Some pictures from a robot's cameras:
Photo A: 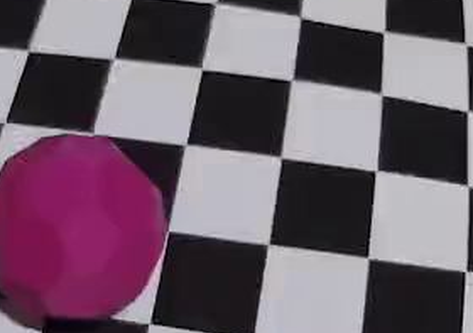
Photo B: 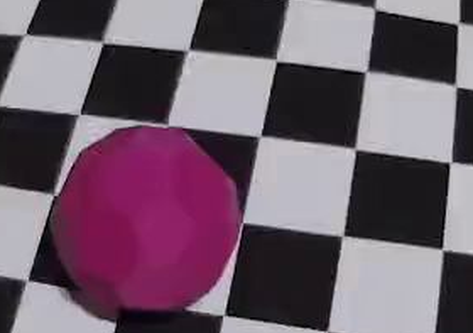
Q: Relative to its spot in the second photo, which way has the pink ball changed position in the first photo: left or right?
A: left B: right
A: A
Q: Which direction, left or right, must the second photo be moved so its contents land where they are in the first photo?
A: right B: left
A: B
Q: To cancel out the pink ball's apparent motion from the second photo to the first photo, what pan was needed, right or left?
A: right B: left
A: B
